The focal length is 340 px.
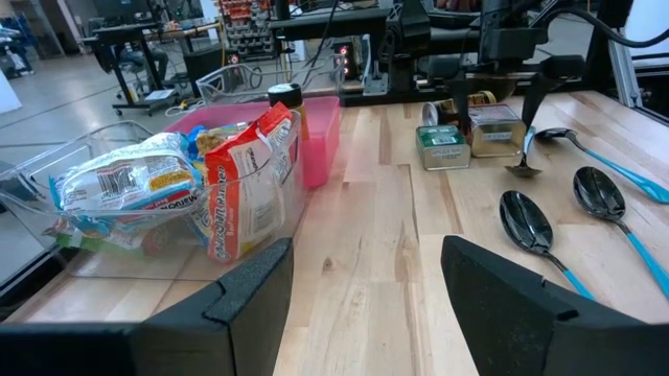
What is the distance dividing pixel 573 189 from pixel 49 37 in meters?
6.313

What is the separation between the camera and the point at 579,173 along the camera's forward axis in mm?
343

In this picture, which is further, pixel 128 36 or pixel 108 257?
pixel 128 36

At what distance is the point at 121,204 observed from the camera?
30.0 centimetres

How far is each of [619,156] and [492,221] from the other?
227mm

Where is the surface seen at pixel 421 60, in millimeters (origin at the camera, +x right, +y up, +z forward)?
(171, 266, 683)

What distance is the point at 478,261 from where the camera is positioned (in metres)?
0.085

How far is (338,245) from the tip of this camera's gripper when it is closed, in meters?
0.228

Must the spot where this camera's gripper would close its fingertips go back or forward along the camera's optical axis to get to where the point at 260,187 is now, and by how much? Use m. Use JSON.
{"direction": "forward", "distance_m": 0.178}

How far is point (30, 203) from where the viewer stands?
31.5 cm

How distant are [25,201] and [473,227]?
42.9cm

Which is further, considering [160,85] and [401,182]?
[160,85]

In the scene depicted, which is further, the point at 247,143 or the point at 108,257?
the point at 108,257

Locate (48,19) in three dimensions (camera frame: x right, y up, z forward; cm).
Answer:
(-385.5, 230.1, 447.6)

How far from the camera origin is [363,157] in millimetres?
501

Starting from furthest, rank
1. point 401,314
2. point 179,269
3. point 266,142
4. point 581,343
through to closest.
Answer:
point 179,269, point 266,142, point 401,314, point 581,343

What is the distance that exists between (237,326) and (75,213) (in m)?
0.303

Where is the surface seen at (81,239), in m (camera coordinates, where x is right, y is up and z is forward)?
(-0.237, -0.045, 0.309)

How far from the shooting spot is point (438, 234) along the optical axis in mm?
331

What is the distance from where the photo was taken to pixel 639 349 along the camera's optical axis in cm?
4.4

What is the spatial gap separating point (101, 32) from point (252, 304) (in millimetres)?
4455

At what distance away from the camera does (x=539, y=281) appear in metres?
0.074

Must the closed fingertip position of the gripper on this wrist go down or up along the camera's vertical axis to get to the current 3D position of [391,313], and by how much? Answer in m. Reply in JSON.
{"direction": "down", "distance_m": 0.075}

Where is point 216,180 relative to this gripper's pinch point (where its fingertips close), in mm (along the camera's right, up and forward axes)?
(-106, 28, 160)

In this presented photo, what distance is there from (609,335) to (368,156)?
0.461 metres

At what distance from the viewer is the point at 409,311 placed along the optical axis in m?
0.258

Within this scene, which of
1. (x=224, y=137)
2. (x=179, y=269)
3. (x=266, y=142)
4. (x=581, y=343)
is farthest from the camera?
(x=224, y=137)
